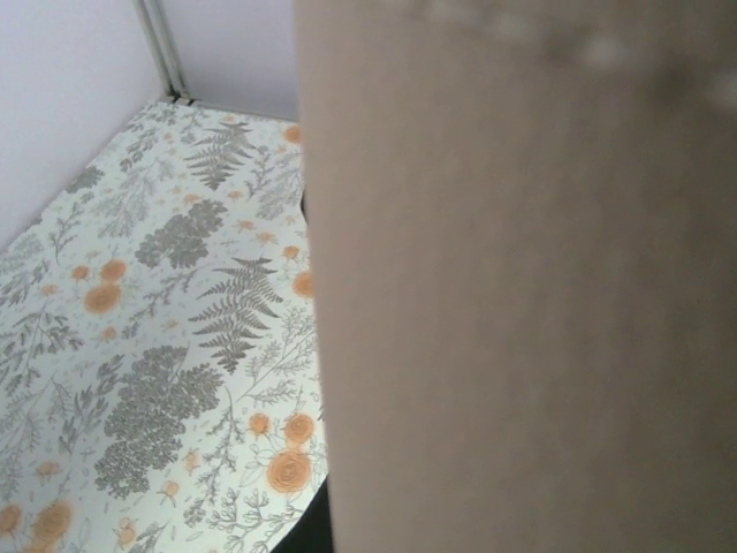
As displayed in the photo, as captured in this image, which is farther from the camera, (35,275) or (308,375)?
(35,275)

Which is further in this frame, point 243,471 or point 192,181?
point 192,181

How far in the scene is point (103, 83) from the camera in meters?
0.73

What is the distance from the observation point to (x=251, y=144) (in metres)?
0.76

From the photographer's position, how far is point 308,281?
1.953 feet

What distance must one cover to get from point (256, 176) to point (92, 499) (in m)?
0.44

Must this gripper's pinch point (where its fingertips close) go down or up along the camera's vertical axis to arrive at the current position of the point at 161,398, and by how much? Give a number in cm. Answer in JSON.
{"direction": "down", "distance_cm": 8.8}

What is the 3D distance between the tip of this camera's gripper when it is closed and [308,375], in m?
0.43

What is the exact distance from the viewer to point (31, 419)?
49.6cm

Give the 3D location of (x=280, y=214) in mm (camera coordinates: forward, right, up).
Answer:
(665, -116, 81)

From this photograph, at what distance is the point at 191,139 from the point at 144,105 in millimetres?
137

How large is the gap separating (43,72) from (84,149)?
0.387 feet

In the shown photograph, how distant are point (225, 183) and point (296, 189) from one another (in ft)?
0.33

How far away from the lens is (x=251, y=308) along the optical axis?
0.57 metres

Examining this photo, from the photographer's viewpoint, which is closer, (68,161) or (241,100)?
(68,161)

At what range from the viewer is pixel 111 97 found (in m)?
0.76

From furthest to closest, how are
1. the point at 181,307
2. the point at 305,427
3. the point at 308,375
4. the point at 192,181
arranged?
the point at 192,181, the point at 181,307, the point at 308,375, the point at 305,427

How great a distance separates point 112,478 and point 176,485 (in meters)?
0.06

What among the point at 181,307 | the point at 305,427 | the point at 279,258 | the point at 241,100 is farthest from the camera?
the point at 241,100

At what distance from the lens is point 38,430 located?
49.0 centimetres

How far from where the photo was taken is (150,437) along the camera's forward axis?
483 millimetres

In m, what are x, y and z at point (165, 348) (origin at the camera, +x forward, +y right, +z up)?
(0.543, -0.217, -0.077)

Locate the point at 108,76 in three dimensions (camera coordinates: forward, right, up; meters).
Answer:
(0.745, -0.382, 0.295)

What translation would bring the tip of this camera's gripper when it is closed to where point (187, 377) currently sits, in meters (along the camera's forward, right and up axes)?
(0.425, -0.192, -0.069)

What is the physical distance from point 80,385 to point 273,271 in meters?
0.23

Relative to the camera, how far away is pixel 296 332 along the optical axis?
0.55m
